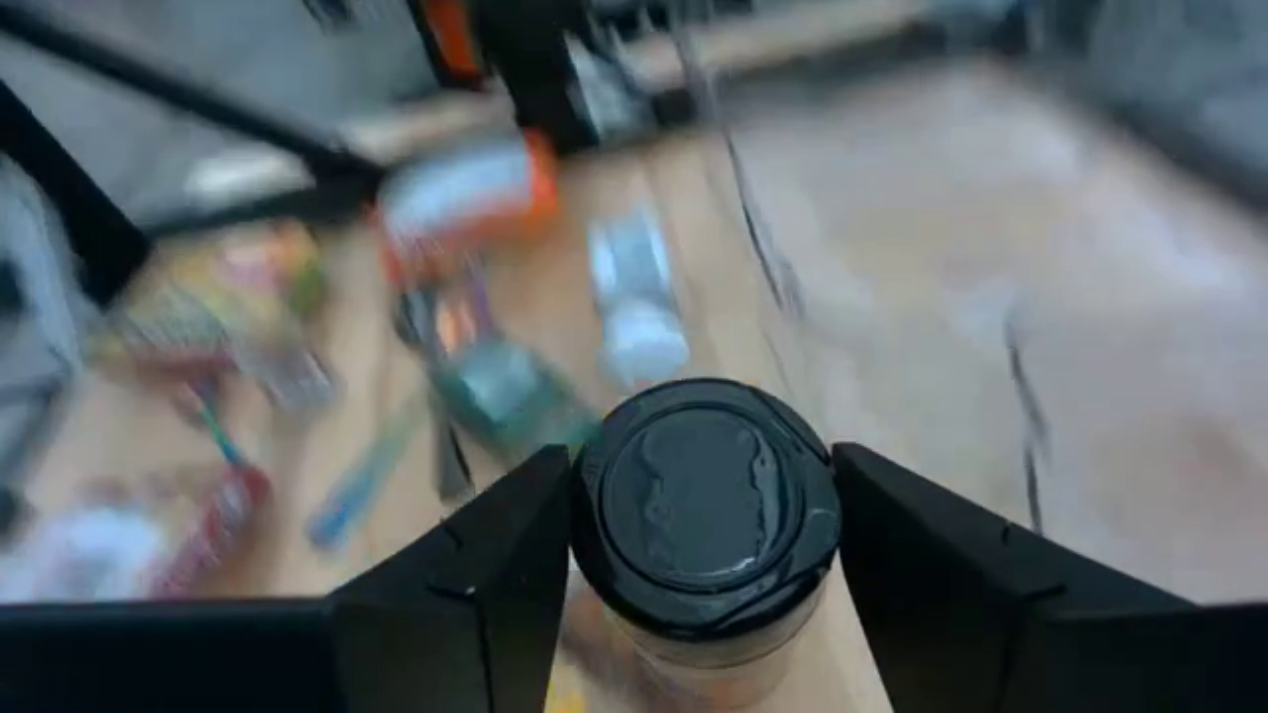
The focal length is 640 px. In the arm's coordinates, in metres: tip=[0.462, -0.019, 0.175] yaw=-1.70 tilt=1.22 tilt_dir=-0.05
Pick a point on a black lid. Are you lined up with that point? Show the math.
Black lid: pixel (704, 498)
Where the gripper would land if it went straight down: (698, 469)
Gap right in the image: about 0.000 m
Gap up in the image: about -0.008 m
Image right, in the arm's axes = (cos(yaw), sin(yaw)) = (cos(-1.70), sin(-1.70)) = (-0.129, -0.992)
Image up, in the arm's axes = (-sin(yaw), cos(yaw)) = (0.992, -0.129)
Move = gap right * image right + gap up * image up = 0.000 * (-0.129, -0.992) + (-0.008) * (0.992, -0.129) = (-0.008, 0.001) m
Target = tip + move = (0.462, -0.019) + (-0.008, 0.001) = (0.454, -0.018) m
Length of the move = sqrt((-0.008)^2 + 0.001^2) = 0.008 m
Lined up (within 0.02 m)? 0.008 < 0.02, so yes
